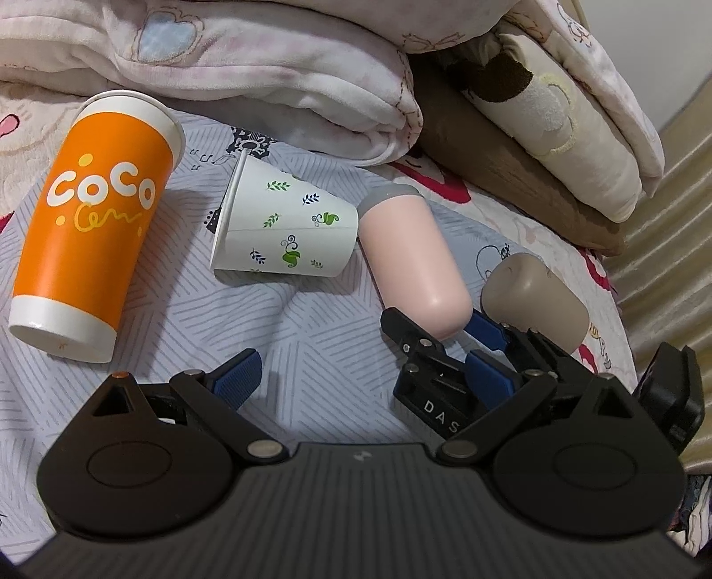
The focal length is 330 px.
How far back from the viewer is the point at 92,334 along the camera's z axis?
105 millimetres

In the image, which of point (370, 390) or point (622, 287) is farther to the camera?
point (622, 287)

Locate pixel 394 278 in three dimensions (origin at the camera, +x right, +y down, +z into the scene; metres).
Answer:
(0.024, 0.003, 0.233)

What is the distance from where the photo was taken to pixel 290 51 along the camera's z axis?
23.5cm

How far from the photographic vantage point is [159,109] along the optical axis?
15.0 cm

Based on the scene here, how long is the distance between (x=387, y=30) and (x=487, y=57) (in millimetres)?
194

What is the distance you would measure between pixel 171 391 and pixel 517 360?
21.4cm

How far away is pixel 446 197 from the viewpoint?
43.5cm

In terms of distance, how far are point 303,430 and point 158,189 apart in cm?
16.2

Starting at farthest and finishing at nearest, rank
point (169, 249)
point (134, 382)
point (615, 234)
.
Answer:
1. point (615, 234)
2. point (169, 249)
3. point (134, 382)

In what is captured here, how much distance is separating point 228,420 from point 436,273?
7.13 inches

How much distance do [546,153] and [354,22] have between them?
374 mm

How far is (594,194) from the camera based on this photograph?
1.695 feet

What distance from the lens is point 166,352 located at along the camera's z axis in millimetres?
160

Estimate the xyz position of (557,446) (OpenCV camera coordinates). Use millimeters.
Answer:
(42, 36, 54)

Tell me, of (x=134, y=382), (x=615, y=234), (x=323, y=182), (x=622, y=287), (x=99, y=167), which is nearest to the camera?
(x=134, y=382)

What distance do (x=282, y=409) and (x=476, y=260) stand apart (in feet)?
0.903

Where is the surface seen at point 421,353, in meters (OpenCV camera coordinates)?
(0.034, 0.043, 0.176)

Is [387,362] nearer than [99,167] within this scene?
No

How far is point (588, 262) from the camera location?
2.104ft

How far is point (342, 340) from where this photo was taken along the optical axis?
22.4 cm

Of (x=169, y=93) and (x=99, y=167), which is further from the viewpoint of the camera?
(x=169, y=93)

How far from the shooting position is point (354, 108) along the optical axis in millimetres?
280
